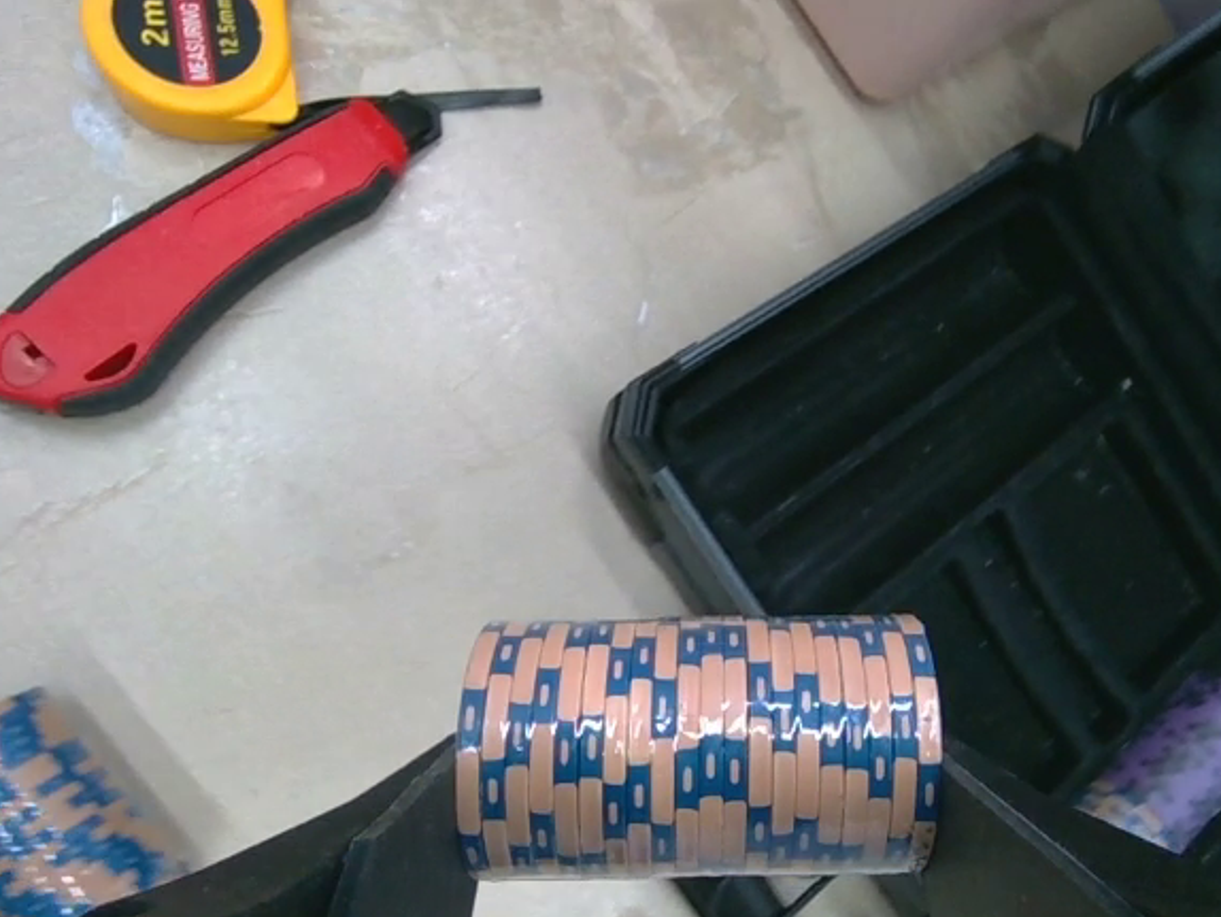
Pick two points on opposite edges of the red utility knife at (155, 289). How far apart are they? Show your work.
True size ≈ 15.6 cm
Edges: (7, 402), (415, 94)
Size in pixels = √((415 − 7)² + (402 − 94)²) = 511 px
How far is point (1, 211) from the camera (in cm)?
27.0
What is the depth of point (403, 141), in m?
0.302
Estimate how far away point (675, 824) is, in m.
0.125
